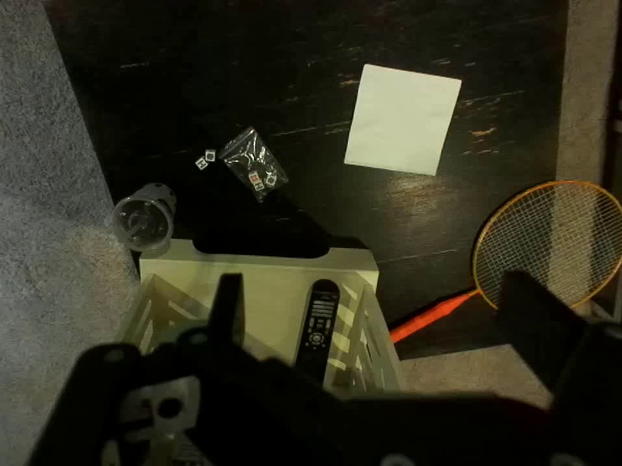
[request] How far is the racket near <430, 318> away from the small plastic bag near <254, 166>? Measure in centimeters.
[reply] 45
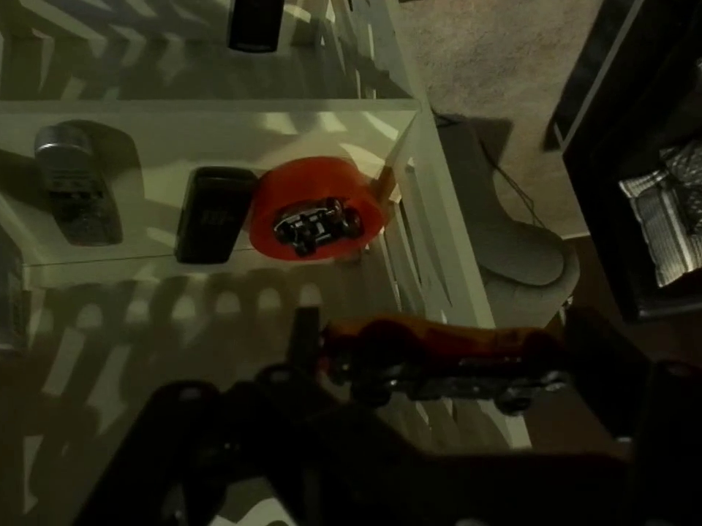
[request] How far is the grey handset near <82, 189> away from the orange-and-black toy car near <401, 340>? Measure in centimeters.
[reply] 32
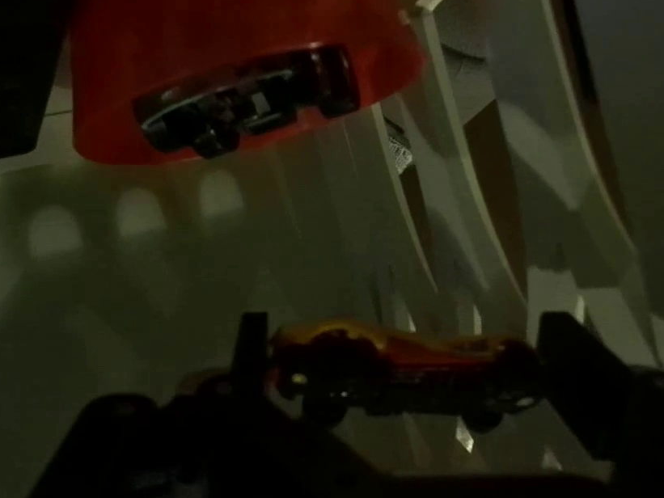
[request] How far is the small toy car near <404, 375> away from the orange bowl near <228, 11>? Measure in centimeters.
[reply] 10
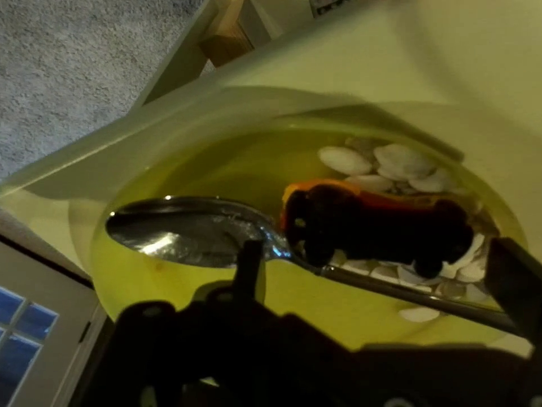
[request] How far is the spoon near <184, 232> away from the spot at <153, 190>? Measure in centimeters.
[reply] 2
